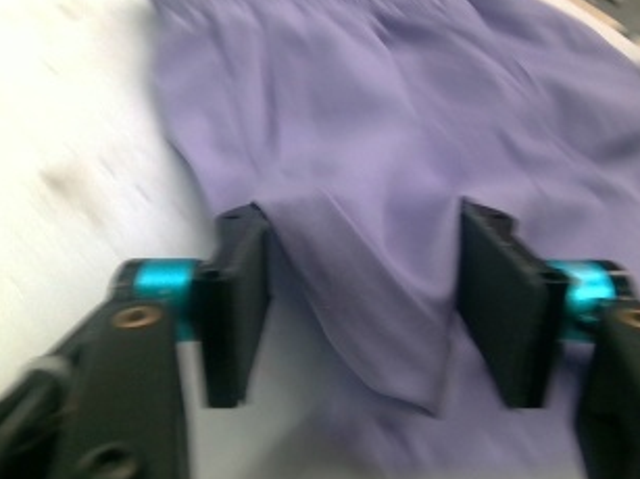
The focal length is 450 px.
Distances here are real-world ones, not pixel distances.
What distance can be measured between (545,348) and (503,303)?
0.011m

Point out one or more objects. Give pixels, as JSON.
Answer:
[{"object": "shorts", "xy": [422, 121]}]

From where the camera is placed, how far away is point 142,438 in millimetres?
48

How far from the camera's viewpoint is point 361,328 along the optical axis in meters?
0.111

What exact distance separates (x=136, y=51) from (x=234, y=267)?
16.1 centimetres

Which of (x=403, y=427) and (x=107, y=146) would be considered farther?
(x=107, y=146)

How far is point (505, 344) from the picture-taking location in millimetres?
84

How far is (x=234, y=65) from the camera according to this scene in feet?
0.634

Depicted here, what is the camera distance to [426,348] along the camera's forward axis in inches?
4.18

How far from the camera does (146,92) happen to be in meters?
0.185

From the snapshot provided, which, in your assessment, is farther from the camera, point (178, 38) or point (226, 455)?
point (178, 38)

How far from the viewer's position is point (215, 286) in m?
0.077

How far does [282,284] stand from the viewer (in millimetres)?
145

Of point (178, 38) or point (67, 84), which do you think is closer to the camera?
point (67, 84)

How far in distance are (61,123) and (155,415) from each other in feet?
0.484

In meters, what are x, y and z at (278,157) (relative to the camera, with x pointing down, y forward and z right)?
(-0.031, 0.172, -0.016)

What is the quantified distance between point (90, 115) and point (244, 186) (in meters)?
0.065

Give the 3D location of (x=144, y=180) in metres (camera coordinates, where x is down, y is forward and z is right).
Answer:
(-0.021, 0.159, -0.062)
